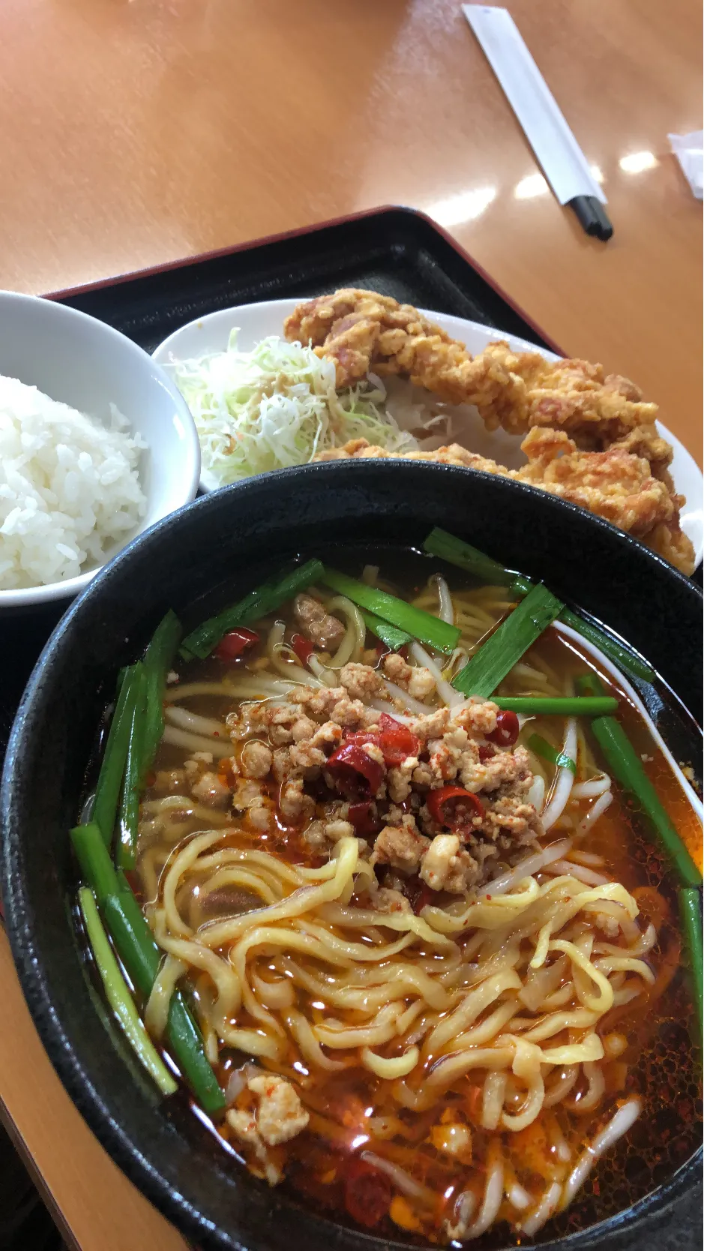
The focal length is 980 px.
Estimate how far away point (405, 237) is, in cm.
42.4
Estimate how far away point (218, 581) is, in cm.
28.0
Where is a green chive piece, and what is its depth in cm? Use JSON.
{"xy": [144, 960], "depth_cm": 22.3}
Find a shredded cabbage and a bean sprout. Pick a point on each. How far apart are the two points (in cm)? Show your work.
Shredded cabbage: pixel (277, 410), depth ~ 34.1 cm
Bean sprout: pixel (561, 778), depth ~ 27.6 cm
Offset in the image plane ~ 14.5 cm
Depth offset = 34.1 - 27.6 = 6.5 cm
Total distance = sqrt(offset in the image plane**2 + depth offset**2) = sqrt(14.5**2 + 6.5**2) = 15.9 cm
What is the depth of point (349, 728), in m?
0.26
